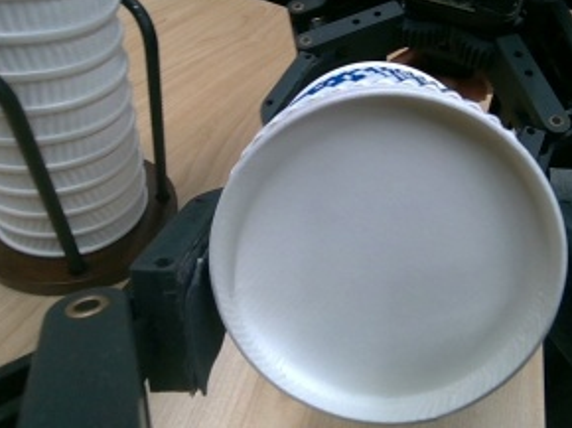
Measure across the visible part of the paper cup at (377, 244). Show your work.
Physical size ≈ 5.9 cm
Edge pixels: (262, 129), (509, 376)
Size in pixels = √((509 - 262)² + (376 - 129)²) = 349 px
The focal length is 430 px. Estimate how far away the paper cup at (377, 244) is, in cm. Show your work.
Depth = focal length · physical size / size in pixels = 430 · 5.9 / 349 = 7.3 cm
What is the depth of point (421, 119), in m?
0.068
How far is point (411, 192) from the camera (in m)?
0.072
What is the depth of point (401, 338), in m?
0.076
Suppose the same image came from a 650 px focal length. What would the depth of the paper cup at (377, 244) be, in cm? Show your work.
Depth = focal length · physical size / size in pixels = 650 · 5.9 / 349 = 11.0 cm
